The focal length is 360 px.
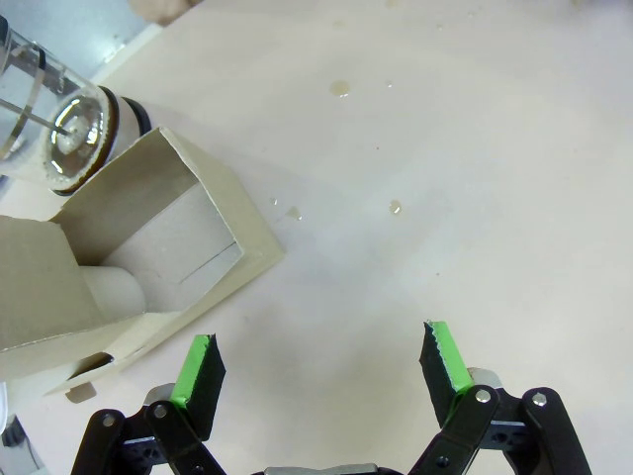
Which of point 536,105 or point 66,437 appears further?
point 66,437

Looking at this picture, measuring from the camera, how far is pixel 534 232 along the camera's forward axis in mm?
221

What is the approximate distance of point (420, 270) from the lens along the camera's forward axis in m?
0.232

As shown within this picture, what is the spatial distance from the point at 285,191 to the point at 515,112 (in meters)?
0.183

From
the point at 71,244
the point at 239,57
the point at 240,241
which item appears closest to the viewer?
the point at 240,241

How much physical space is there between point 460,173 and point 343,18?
156 millimetres

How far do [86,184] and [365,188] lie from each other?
0.579 ft

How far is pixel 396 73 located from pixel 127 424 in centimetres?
26.4

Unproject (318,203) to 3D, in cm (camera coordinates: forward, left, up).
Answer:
(24.5, -0.2, 2.7)

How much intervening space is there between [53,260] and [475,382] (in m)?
0.200

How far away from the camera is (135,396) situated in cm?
25.6

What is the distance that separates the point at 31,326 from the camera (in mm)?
115

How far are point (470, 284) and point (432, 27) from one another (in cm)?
20.1

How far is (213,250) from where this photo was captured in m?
0.253

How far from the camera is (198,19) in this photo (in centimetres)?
27.0

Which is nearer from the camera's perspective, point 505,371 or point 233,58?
point 505,371

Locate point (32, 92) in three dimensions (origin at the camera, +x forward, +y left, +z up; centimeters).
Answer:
(13.6, 15.3, 8.1)

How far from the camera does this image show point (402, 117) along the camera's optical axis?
0.785 feet

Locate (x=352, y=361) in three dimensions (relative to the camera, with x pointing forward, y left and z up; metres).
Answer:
(0.235, -0.025, -0.081)

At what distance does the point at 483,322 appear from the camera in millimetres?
223

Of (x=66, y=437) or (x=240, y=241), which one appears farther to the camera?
(x=66, y=437)

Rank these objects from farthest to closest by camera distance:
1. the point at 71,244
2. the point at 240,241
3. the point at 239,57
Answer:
1. the point at 239,57
2. the point at 71,244
3. the point at 240,241

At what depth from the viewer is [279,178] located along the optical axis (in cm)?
25.0
